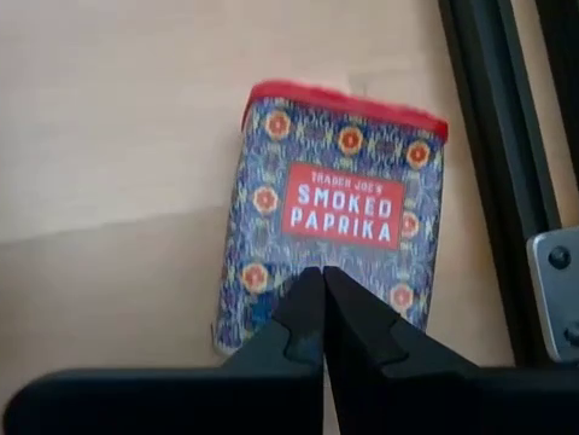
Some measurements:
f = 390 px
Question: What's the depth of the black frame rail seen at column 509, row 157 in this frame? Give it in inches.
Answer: 6.4 in

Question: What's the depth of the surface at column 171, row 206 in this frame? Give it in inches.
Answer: 6.0 in

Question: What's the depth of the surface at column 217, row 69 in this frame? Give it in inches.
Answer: 6.3 in

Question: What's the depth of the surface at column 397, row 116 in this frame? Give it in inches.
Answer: 5.0 in

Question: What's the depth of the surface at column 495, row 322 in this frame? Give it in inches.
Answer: 6.9 in

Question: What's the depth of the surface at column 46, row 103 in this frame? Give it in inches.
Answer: 5.8 in

